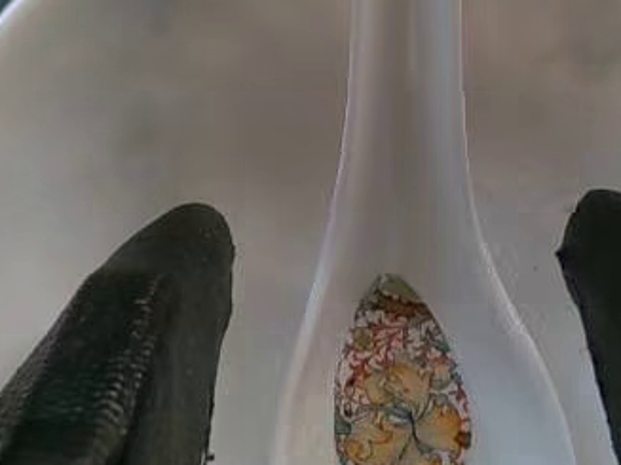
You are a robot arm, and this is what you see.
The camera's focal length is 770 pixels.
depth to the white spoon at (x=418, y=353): 11.8cm
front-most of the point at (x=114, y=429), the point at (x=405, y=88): the point at (x=114, y=429)
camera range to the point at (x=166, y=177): 11.5cm
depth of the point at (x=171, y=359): 7.3cm
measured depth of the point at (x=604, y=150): 13.1cm
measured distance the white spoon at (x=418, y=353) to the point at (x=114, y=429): 6.4cm
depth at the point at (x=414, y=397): 11.8cm
